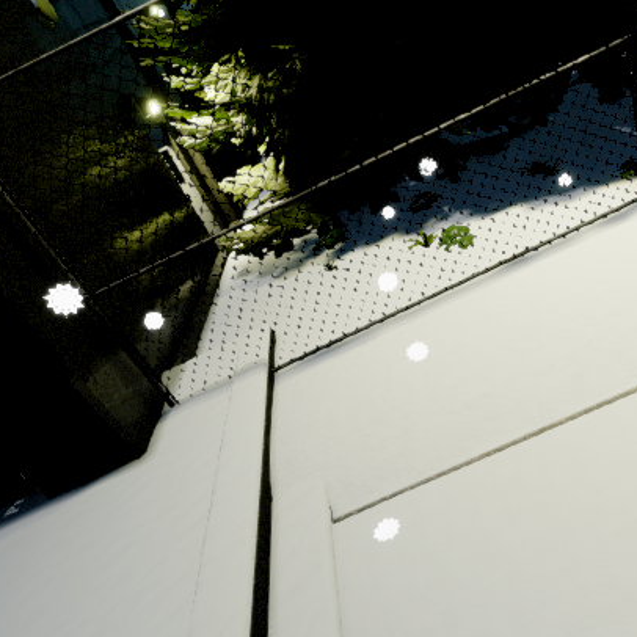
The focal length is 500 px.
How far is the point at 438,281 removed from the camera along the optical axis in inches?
202

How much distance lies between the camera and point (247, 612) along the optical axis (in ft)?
8.41

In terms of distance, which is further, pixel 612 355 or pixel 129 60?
pixel 129 60

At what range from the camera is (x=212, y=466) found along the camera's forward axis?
153 inches

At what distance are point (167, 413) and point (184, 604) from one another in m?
2.44

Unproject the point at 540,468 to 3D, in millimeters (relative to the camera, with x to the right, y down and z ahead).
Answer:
(1301, 879, 2745)

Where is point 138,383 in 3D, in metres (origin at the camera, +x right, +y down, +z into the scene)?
(-1.68, 0.64, 5.01)

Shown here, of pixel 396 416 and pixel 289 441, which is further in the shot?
pixel 289 441

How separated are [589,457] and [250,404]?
8.94 ft

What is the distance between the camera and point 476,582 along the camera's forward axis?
236 cm

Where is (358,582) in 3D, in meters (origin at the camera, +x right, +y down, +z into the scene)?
(0.23, 1.48, 2.71)

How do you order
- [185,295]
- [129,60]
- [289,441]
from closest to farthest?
[289,441]
[185,295]
[129,60]

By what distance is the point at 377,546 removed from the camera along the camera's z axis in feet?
9.33

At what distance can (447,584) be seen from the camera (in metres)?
2.43

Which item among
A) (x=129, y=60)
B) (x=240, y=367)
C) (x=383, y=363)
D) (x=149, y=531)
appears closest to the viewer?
(x=149, y=531)

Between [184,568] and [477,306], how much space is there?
120 inches

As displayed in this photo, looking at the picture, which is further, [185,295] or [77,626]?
[185,295]

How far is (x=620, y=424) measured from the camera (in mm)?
2726

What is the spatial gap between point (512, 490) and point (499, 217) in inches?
156

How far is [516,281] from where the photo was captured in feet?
14.5

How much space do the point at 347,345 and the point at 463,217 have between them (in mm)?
2696

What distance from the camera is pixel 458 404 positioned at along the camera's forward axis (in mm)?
3433

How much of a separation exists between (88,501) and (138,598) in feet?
4.91
